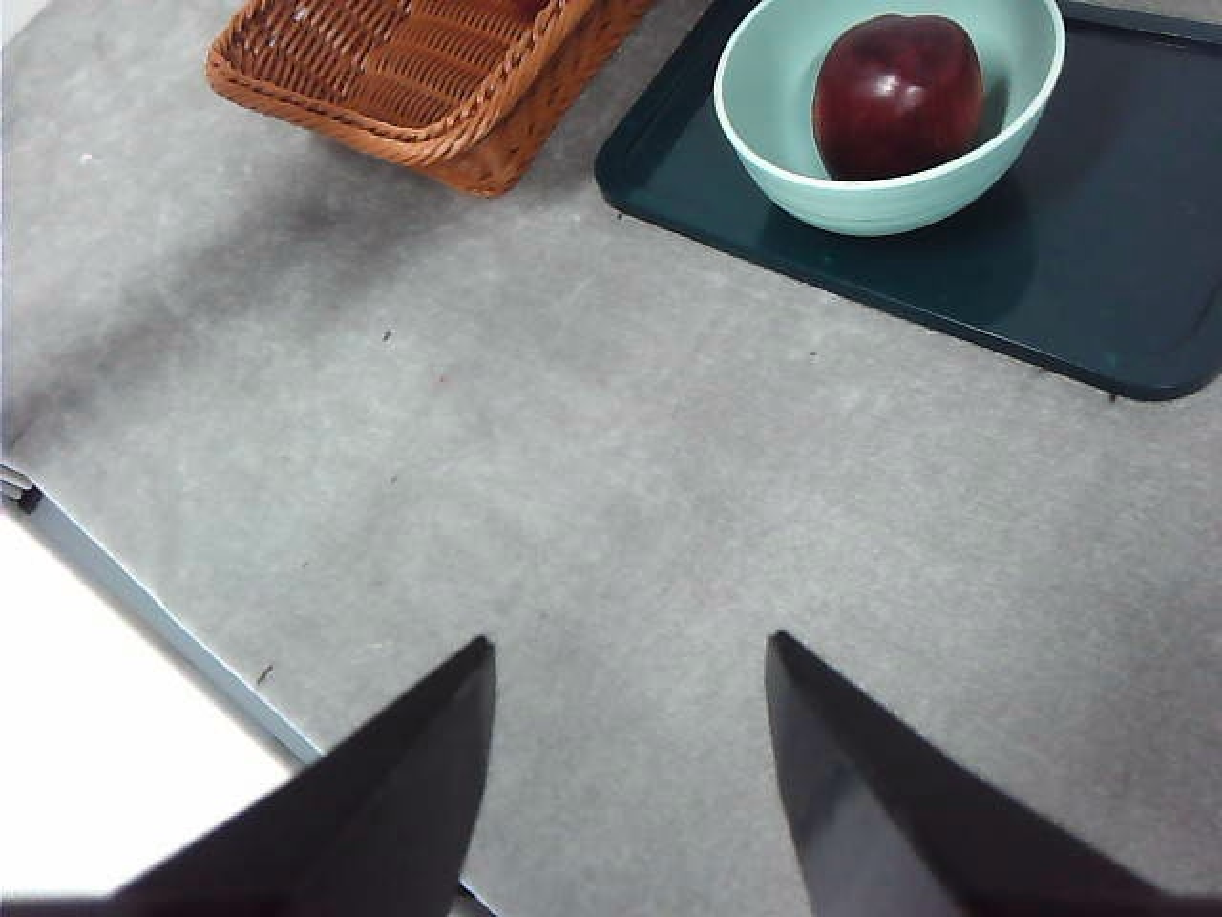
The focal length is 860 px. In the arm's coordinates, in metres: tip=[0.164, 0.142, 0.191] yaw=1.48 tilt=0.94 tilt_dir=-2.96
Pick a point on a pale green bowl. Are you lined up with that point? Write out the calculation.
Pale green bowl: at (842, 197)
Going straight down, the gripper lands at: (813, 820)
Gap right in the image ≈ 0.038 m
Gap up in the image ≈ 0.190 m
Image right, in the arm's axes = (cos(yaw), sin(yaw)) = (cos(1.48), sin(1.48)) = (0.091, 0.996)
Image up, in the arm's axes = (-sin(yaw), cos(yaw)) = (-0.996, 0.091)
Move = gap right × image right + gap up × image up = 0.038 × (0.091, 0.996) + 0.190 × (-0.996, 0.091) = (-0.186, 0.055) m
Goal = tip + move = (0.164, 0.142) + (-0.186, 0.055) = (-0.022, 0.197) m
Distance to move = √((-0.186)² + 0.055²) = 0.194 m
Lined up (within 0.02 m)? 0.194 ≥ 0.02, so no
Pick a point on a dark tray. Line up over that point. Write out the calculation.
Dark tray: at (1110, 249)
Going straight down, the gripper lands at: (813, 820)
Gap right in the image ≈ 0.126 m
Gap up in the image ≈ 0.187 m
Image right, in the arm's axes = (cos(yaw), sin(yaw)) = (cos(1.48), sin(1.48)) = (0.091, 0.996)
Image up, in the arm's axes = (-sin(yaw), cos(yaw)) = (-0.996, 0.091)
Move = gap right × image right + gap up × image up = 0.126 × (0.091, 0.996) + 0.187 × (-0.996, 0.091) = (-0.175, 0.143) m
Goal = tip + move = (0.164, 0.142) + (-0.175, 0.143) = (-0.011, 0.285) m
Distance to move = √((-0.175)² + 0.143²) = 0.226 m
Lined up before moving (within 0.02 m)? 0.226 ≥ 0.02, so no
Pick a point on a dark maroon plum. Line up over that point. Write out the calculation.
Dark maroon plum: at (898, 90)
Going straight down, the gripper lands at: (813, 820)
Gap right in the image ≈ 0.062 m
Gap up in the image ≈ 0.228 m
Image right, in the arm's axes = (cos(yaw), sin(yaw)) = (cos(1.48), sin(1.48)) = (0.091, 0.996)
Image up, in the arm's axes = (-sin(yaw), cos(yaw)) = (-0.996, 0.091)
Move = gap right × image right + gap up × image up = 0.062 × (0.091, 0.996) + 0.228 × (-0.996, 0.091) = (-0.221, 0.083) m
Goal = tip + move = (0.164, 0.142) + (-0.221, 0.083) = (-0.057, 0.225) m
Distance to move = √((-0.221)² + 0.083²) = 0.236 m
Lined up before moving (within 0.02 m)? 0.236 ≥ 0.02, so no
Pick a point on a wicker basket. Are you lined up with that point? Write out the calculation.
Wicker basket: at (411, 86)
Going straight down, the gripper lands at: (813, 820)
Gap right in the image ≈ -0.173 m
Gap up in the image ≈ 0.365 m
Image right, in the arm's axes = (cos(yaw), sin(yaw)) = (cos(1.48), sin(1.48)) = (0.091, 0.996)
Image up, in the arm's axes = (-sin(yaw), cos(yaw)) = (-0.996, 0.091)
Move = gap right × image right + gap up × image up = -0.173 × (0.091, 0.996) + 0.365 × (-0.996, 0.091) = (-0.379, -0.139) m
Goal = tip + move = (0.164, 0.142) + (-0.379, -0.139) = (-0.215, 0.003) m
Distance to move = √((-0.379)² + (-0.139)²) = 0.404 m
Lined up (within 0.02 m)? 0.404 ≥ 0.02, so no
